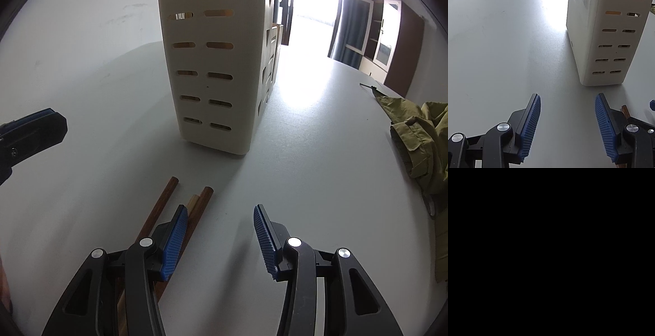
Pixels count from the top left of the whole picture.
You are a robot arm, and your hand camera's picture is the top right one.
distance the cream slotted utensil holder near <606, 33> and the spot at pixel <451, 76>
27.9 cm.

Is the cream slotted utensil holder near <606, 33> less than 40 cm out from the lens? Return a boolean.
True

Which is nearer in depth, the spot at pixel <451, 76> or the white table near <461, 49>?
The spot at pixel <451, 76>.

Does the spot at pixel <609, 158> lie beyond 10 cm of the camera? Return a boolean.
True

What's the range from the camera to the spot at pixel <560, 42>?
33.7 cm.

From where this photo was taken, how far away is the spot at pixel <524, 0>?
51.7 cm.

